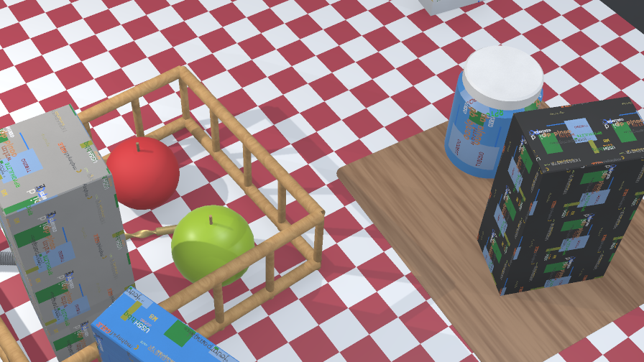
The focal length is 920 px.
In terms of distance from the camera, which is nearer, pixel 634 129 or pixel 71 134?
pixel 71 134

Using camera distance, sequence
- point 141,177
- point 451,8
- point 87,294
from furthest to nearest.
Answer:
point 451,8, point 141,177, point 87,294

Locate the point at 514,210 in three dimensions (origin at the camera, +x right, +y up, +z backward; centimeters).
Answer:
(15.3, -2.3, -73.4)

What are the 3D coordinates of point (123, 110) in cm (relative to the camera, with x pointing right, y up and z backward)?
(-19.8, 7.0, -91.6)

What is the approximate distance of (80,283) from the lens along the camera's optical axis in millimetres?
674

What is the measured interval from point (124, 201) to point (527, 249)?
348 millimetres

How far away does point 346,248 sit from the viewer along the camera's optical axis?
82.1 centimetres

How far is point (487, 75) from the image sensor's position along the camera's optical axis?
0.813m

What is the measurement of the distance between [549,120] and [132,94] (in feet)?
1.196

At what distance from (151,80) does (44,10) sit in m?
0.247

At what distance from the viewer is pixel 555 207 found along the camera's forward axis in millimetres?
707

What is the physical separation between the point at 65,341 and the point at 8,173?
0.171 metres

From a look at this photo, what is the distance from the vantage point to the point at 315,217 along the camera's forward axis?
2.438 feet

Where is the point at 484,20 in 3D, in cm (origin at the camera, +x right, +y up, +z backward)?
(18.0, 17.9, -102.6)

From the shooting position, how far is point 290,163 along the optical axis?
882mm

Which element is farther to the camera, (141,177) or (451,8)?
(451,8)

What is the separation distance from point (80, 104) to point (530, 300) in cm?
47.4

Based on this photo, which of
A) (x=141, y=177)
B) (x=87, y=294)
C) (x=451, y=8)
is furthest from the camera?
(x=451, y=8)

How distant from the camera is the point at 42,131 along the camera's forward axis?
0.630m

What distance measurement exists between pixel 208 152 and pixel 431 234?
0.737 ft

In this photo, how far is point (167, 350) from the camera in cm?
56.5

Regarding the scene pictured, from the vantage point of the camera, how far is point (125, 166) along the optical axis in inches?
31.39
